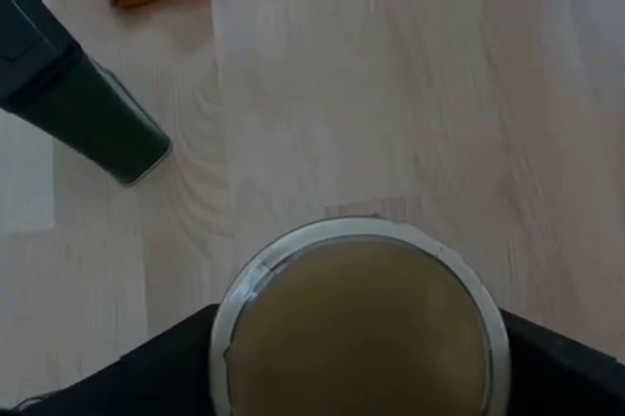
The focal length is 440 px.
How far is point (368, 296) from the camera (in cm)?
8.4
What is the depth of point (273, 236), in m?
0.203
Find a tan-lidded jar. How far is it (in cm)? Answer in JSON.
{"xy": [361, 377], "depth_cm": 8.2}
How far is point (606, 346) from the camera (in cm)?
18.5
